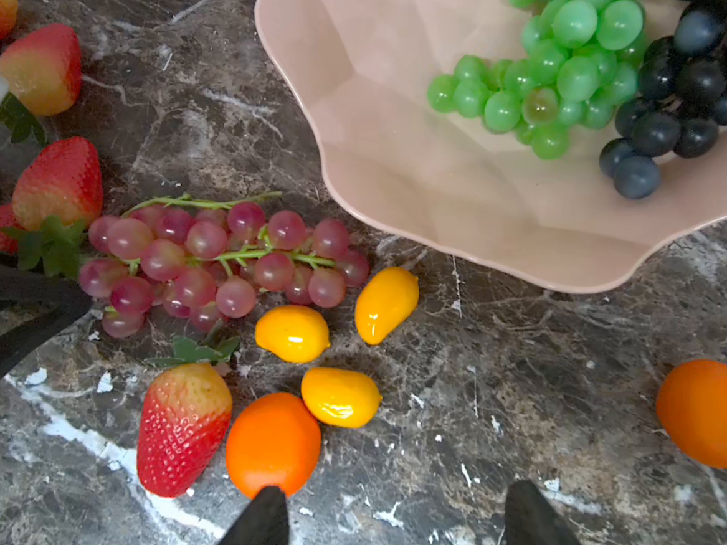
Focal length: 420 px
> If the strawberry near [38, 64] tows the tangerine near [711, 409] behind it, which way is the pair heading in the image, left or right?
Left.
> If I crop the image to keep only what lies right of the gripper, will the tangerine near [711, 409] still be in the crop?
Yes.
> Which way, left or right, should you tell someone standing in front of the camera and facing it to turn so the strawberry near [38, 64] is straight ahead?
Right.
